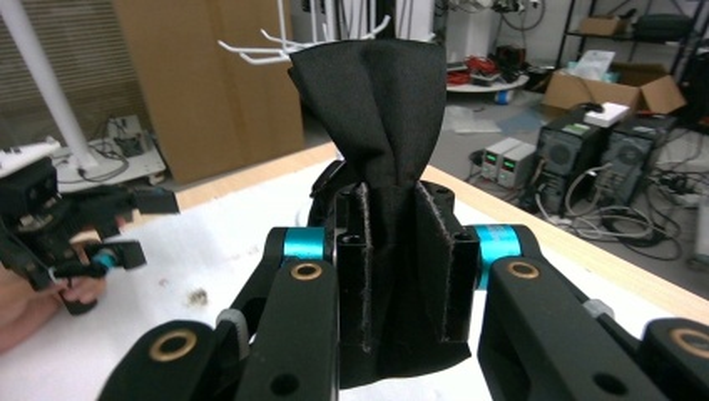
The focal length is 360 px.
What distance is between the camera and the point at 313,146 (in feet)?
7.25

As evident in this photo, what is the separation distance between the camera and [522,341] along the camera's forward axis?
57 millimetres

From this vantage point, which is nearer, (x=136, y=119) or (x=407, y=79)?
(x=407, y=79)

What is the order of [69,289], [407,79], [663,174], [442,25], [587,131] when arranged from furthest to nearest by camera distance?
[442,25]
[663,174]
[587,131]
[69,289]
[407,79]

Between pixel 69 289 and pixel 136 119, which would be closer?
pixel 69 289

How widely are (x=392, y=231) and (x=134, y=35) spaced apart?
182.0 cm

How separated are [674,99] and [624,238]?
1384 mm

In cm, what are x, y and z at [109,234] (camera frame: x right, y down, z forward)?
(-23.6, 3.4, 34.8)

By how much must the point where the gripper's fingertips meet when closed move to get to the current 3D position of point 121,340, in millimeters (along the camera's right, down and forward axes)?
(-220, 121, 215)

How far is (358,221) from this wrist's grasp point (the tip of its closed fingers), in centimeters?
2.7

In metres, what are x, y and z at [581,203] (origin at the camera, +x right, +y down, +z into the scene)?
(1.011, 0.013, 1.609)

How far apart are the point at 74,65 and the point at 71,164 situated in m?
0.53

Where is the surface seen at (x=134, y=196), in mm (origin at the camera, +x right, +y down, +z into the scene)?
(-210, -4, 346)

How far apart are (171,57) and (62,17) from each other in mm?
726

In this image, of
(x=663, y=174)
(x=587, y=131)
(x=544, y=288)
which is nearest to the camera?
(x=544, y=288)

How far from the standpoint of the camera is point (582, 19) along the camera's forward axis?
2.80 m

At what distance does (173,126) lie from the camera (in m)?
1.75

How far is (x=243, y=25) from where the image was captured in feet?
5.51

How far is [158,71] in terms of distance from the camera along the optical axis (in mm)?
1604

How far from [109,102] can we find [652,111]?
3.16 meters

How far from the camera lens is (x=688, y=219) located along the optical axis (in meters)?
1.53

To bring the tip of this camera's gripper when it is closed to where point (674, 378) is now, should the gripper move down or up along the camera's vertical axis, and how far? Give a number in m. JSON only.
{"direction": "down", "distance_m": 0.018}

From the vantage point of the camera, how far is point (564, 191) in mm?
1512

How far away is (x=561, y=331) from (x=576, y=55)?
3681mm

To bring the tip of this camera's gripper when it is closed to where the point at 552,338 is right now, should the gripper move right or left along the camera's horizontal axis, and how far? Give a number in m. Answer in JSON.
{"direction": "right", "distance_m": 0.020}

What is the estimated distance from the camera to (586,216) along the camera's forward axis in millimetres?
1537

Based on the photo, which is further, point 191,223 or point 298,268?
point 191,223
